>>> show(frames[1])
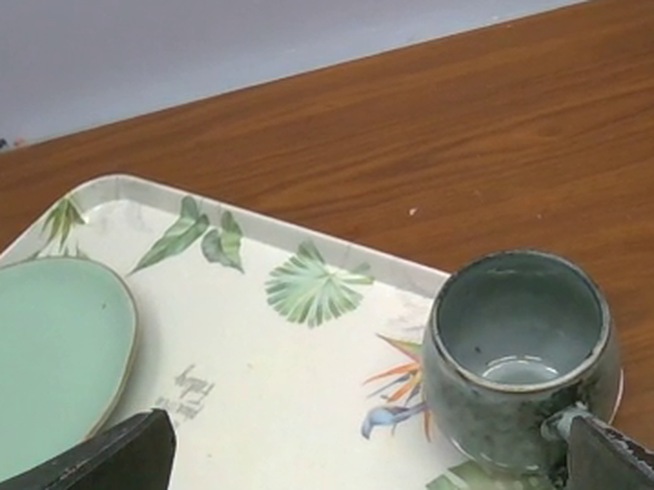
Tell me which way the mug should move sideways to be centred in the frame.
left
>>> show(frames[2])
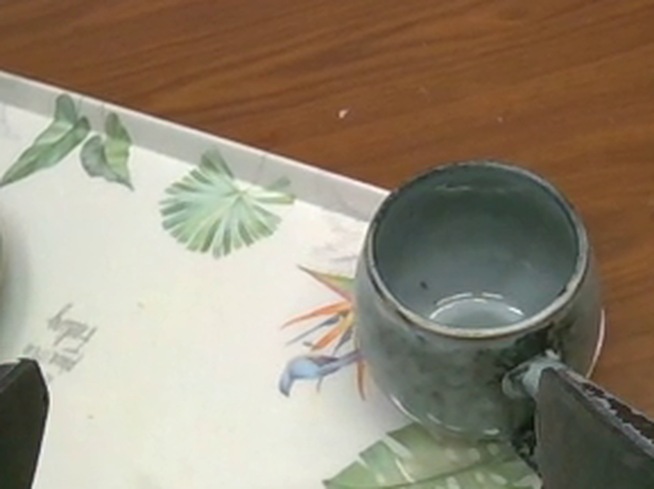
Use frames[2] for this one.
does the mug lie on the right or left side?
right
